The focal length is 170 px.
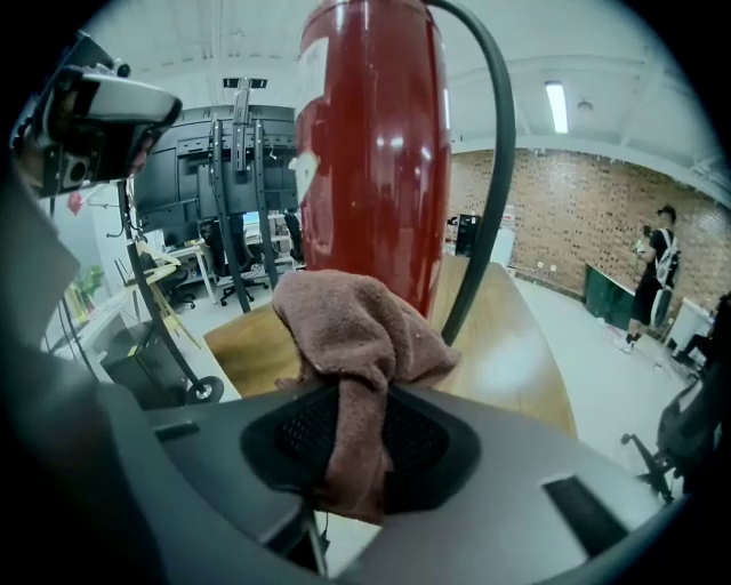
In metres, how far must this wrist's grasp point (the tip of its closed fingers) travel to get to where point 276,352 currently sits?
0.21

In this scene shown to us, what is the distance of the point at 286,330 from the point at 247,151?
1.01 m

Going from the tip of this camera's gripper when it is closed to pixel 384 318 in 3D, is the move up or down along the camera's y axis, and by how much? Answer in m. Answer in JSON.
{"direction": "up", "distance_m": 0.036}

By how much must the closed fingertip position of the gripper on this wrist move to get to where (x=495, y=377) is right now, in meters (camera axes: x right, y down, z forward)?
(0.193, 0.073, 0.088)

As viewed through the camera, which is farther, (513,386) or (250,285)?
(250,285)

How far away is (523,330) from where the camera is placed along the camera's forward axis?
27.6 centimetres

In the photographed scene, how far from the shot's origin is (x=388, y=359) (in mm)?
88

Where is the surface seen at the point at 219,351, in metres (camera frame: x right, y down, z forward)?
(-0.256, 0.110, 0.243)

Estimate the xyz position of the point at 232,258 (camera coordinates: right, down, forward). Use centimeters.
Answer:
(-69.9, -16.2, 77.7)

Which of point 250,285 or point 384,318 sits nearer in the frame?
point 384,318

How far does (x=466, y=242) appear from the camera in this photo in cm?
306.6

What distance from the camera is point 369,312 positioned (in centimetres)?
9.7

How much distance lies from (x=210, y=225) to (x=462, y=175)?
14.855ft

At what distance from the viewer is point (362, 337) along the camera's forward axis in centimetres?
9.1

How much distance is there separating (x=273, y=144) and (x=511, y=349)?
127.6 centimetres

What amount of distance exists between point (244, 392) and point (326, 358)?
0.652ft

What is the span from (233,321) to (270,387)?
21.0 centimetres

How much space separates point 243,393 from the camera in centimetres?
18.2

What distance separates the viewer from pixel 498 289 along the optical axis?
1.520 ft

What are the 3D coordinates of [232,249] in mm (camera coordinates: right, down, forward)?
(-696, -209, 769)

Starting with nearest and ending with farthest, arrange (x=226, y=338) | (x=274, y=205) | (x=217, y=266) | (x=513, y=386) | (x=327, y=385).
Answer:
(x=327, y=385), (x=513, y=386), (x=226, y=338), (x=274, y=205), (x=217, y=266)

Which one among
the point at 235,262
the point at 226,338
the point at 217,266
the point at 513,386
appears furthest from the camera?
the point at 217,266

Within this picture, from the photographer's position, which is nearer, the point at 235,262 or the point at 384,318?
the point at 384,318

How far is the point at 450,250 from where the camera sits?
3.40 m

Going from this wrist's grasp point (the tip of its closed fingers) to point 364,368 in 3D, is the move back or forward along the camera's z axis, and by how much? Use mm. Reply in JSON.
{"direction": "back", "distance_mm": 23}

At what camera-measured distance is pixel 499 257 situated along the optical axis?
2.63m

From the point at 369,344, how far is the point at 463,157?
457.1cm
